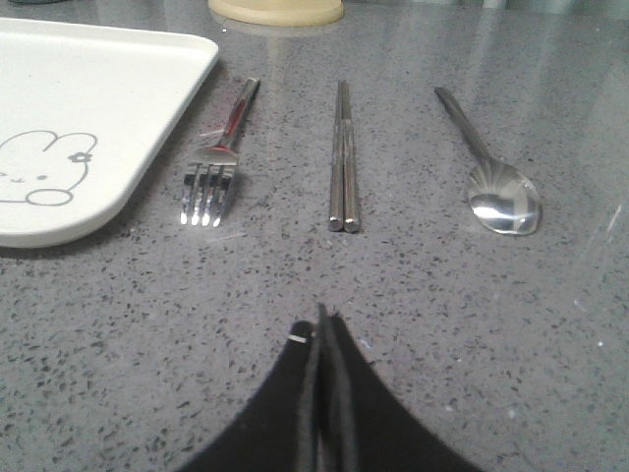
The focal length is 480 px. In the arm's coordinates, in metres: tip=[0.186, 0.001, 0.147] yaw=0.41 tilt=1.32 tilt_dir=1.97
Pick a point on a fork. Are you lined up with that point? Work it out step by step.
Fork: at (210, 171)
Where the gripper would land, going straight down: (321, 451)
Offset right in the picture ≈ -0.053 m
Offset up in the picture ≈ 0.132 m
Picture right, in the arm's axes = (cos(yaw), sin(yaw)) = (cos(0.41), sin(0.41)) = (0.917, 0.399)
Picture up, in the arm's axes = (-sin(yaw), cos(yaw)) = (-0.399, 0.917)
Move = offset right × picture right + offset up × picture up = -0.053 × (0.917, 0.399) + 0.132 × (-0.399, 0.917) = (-0.101, 0.100) m
New position = tip + move = (0.186, 0.001) + (-0.101, 0.100) = (0.085, 0.101) m
Distance to move = √((-0.101)² + 0.100²) = 0.142 m
Lined up (within 0.02 m)? 0.142 ≥ 0.02, so no
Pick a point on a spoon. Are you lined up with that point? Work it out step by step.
Spoon: at (503, 199)
Where the gripper would land, going straight down: (321, 451)
Offset right in the picture ≈ 0.097 m
Offset up in the picture ≈ 0.137 m
Picture right, in the arm's axes = (cos(yaw), sin(yaw)) = (cos(0.41), sin(0.41)) = (0.917, 0.399)
Picture up, in the arm's axes = (-sin(yaw), cos(yaw)) = (-0.399, 0.917)
Move = offset right × picture right + offset up × picture up = 0.097 × (0.917, 0.399) + 0.137 × (-0.399, 0.917) = (0.034, 0.164) m
New position = tip + move = (0.186, 0.001) + (0.034, 0.164) = (0.220, 0.165) m
Distance to move = √(0.034² + 0.164²) = 0.167 m
Lined up (within 0.02 m)? 0.167 ≥ 0.02, so no
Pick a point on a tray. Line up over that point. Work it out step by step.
Tray: at (94, 97)
Where the gripper would land, going straight down: (321, 451)
Offset right in the picture ≈ -0.145 m
Offset up in the picture ≈ 0.231 m
Picture right, in the arm's axes = (cos(yaw), sin(yaw)) = (cos(0.41), sin(0.41)) = (0.917, 0.399)
Picture up, in the arm's axes = (-sin(yaw), cos(yaw)) = (-0.399, 0.917)
Move = offset right × picture right + offset up × picture up = -0.145 × (0.917, 0.399) + 0.231 × (-0.399, 0.917) = (-0.225, 0.154) m
New position = tip + move = (0.186, 0.001) + (-0.225, 0.154) = (-0.039, 0.155) m
Distance to move = √((-0.225)² + 0.154²) = 0.273 m
Already lined up (within 0.02 m)? 0.273 ≥ 0.02, so no
